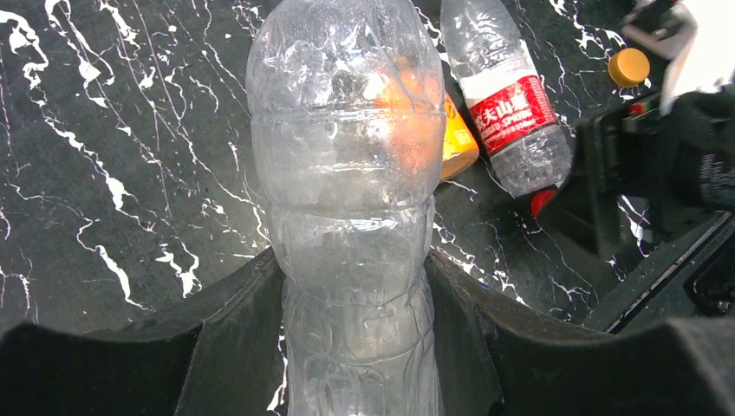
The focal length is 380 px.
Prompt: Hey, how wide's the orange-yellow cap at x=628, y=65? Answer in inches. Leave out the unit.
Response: 1.7

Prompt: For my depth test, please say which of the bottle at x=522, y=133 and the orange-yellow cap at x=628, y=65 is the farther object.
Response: orange-yellow cap

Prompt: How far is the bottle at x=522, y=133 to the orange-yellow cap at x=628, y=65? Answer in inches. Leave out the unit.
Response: 7.5

